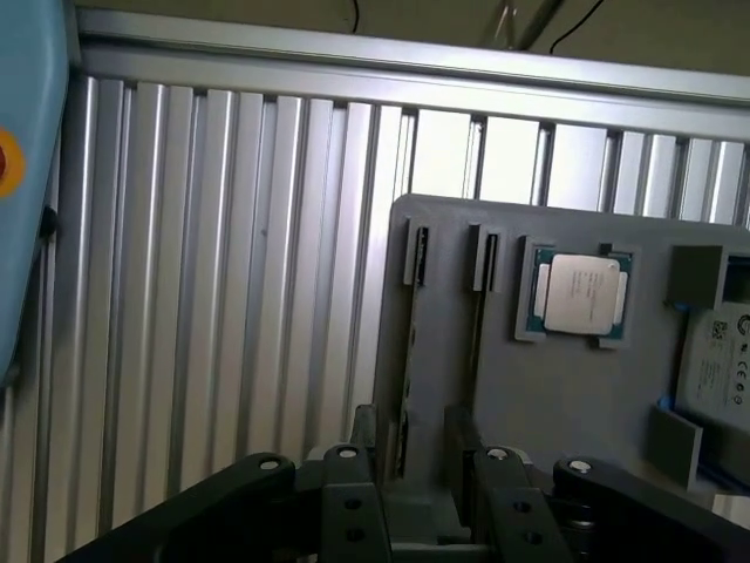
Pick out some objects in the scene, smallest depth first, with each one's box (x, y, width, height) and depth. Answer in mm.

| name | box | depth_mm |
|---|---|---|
| CPU processor chip | [527, 247, 105, 92] | 248 |
| gray plastic tray | [375, 196, 375, 290] | 261 |

